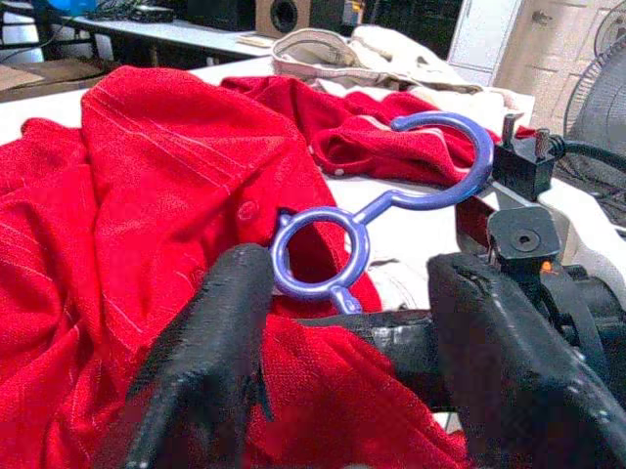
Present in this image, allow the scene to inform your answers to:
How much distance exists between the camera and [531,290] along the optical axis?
0.402 ft

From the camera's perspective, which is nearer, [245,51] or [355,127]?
[355,127]

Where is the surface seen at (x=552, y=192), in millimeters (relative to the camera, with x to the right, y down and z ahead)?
(86, -15, 146)

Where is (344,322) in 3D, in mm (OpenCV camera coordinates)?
(8, 26, 118)

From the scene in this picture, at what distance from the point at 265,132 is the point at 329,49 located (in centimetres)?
58.4

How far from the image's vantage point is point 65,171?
0.179 m

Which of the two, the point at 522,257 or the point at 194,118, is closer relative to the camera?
the point at 522,257

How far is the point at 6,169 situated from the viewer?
0.601ft

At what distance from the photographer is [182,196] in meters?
0.178

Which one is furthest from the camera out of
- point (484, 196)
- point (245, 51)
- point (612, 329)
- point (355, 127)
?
point (245, 51)

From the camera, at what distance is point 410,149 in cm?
43.4

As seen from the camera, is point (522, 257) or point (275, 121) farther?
point (275, 121)

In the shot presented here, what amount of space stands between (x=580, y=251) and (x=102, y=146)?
0.674 feet

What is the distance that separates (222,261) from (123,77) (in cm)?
16.5

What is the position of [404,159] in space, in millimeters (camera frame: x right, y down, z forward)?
(98, -83, 446)

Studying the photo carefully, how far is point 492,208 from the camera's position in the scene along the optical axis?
0.486 ft

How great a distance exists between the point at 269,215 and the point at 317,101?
321mm

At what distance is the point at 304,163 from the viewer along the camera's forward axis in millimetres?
200

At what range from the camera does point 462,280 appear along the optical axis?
0.079m

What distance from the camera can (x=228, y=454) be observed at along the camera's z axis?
67 millimetres

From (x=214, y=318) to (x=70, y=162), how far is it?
165mm

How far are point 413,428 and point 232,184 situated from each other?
0.404ft

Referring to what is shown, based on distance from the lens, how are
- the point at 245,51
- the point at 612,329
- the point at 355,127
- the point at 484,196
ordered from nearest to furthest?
the point at 612,329 → the point at 484,196 → the point at 355,127 → the point at 245,51
